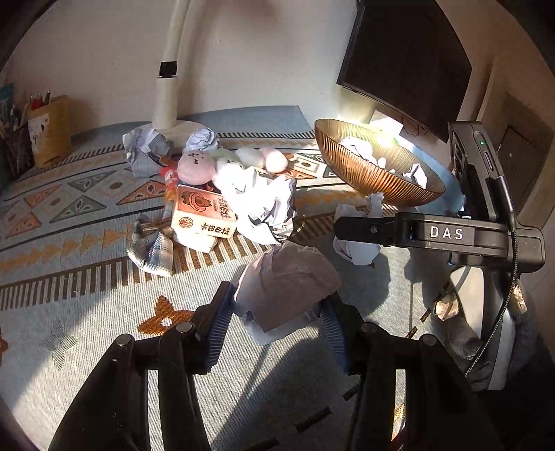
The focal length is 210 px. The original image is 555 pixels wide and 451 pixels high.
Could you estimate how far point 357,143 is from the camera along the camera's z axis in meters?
0.28

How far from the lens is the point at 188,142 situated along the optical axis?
0.26 meters

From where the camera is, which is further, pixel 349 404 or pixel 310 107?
pixel 310 107

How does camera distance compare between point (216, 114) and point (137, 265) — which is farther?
point (216, 114)

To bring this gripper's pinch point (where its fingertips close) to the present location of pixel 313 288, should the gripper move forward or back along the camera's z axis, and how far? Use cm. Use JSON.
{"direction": "back", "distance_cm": 3.5}

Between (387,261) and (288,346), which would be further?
(387,261)

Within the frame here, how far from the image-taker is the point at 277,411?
0.316ft

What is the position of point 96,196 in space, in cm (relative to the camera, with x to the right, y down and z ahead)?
(-21.4, -4.3, 18.7)

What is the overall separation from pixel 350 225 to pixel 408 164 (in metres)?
0.36

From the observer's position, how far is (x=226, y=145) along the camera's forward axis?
0.34 m

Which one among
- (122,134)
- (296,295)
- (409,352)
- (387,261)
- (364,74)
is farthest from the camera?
(364,74)

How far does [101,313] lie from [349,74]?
58.1 cm

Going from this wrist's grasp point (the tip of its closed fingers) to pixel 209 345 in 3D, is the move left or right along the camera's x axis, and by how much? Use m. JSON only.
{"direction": "left", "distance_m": 0.024}

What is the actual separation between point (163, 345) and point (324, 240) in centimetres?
18.6

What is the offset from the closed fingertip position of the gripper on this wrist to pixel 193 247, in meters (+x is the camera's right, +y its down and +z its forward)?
(-0.067, -0.021, 0.038)

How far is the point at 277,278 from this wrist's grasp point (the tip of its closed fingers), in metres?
0.04

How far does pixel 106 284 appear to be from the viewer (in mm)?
124

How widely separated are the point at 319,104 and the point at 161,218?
0.53m

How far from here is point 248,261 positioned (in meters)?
0.18

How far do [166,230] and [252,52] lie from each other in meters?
0.43

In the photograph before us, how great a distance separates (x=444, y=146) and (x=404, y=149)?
121.7 cm

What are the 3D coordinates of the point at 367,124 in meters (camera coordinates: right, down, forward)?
(0.321, -0.373, 0.625)

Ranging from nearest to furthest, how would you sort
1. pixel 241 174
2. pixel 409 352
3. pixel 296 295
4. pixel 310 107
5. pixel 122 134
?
1. pixel 409 352
2. pixel 296 295
3. pixel 241 174
4. pixel 122 134
5. pixel 310 107

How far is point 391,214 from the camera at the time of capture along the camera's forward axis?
300 mm

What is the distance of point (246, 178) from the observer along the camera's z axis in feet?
0.61

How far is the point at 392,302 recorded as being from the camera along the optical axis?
176 millimetres

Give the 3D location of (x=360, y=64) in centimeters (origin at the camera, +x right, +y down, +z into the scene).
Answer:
(20.3, -39.6, 35.7)
